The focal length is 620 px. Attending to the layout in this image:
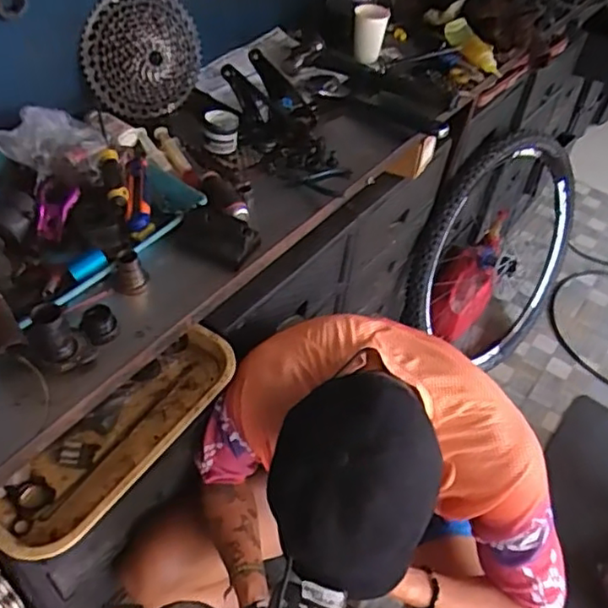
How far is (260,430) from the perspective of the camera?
34.44 inches

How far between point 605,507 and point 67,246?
4.546ft

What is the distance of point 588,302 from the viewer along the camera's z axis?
1974 mm

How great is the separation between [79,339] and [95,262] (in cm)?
10.4

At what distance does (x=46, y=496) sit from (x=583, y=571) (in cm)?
123.4

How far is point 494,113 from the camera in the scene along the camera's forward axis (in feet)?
4.629

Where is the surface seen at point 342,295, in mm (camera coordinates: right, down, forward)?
(73, -17, 1185)

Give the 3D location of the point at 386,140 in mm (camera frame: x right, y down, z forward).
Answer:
(135, -268, 1026)

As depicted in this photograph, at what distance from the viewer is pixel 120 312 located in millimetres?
744

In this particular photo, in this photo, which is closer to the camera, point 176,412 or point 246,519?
point 176,412

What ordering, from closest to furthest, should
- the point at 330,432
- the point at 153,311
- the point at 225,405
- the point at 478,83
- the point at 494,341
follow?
the point at 330,432, the point at 153,311, the point at 225,405, the point at 478,83, the point at 494,341

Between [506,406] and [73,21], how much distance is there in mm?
762

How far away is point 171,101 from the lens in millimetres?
988

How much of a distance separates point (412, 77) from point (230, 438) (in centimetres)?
73.8

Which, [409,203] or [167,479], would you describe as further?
[409,203]

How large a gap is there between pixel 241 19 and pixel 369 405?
2.750 feet

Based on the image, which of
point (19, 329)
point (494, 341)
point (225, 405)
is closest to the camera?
point (19, 329)

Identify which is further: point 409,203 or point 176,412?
point 409,203

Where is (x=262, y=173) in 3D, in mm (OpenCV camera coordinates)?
(-63, -198, 948)

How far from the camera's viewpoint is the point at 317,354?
820 mm

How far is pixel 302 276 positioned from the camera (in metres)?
0.996

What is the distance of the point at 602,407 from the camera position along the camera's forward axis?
1.714 metres

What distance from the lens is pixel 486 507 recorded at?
80.2cm
